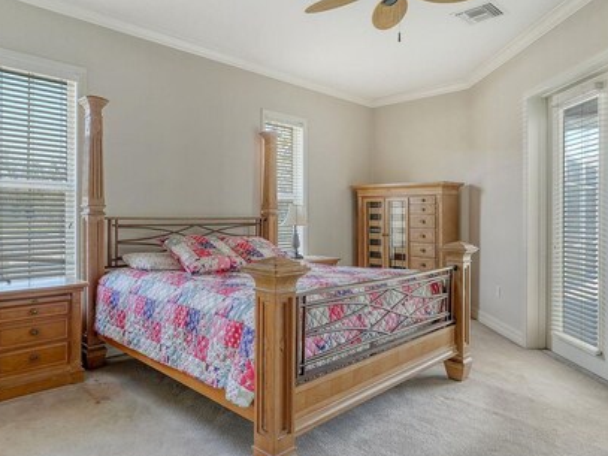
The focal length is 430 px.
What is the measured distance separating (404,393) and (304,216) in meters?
2.18

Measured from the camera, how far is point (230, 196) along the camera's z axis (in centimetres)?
444

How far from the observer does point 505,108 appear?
4.40m

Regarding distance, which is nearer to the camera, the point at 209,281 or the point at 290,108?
the point at 209,281

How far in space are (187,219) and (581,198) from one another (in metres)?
3.35

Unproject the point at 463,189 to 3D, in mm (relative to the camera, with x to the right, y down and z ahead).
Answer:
(1922, -471, 5238)

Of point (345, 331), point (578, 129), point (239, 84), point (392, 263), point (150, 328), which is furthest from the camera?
point (392, 263)

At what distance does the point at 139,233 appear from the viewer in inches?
147

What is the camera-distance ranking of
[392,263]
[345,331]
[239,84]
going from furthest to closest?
[392,263] → [239,84] → [345,331]

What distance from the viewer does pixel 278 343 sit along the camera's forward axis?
71.9 inches

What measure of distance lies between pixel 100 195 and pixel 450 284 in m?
2.75

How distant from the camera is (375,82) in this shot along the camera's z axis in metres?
5.35

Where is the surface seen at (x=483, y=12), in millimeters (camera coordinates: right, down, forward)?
(1449, -1745, 3501)

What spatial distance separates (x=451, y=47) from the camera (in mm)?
4239

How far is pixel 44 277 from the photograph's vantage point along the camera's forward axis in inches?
126

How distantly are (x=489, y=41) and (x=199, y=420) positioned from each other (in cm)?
407

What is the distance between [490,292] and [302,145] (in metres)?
2.71

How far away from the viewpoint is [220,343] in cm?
214

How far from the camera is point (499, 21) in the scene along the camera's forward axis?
145 inches

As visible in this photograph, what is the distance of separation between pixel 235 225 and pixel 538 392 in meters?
2.95

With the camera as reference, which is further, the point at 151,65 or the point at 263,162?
the point at 263,162

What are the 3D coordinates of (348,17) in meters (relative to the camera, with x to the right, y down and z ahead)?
(0.37, -1.75, 3.56)

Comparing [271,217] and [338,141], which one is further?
[338,141]
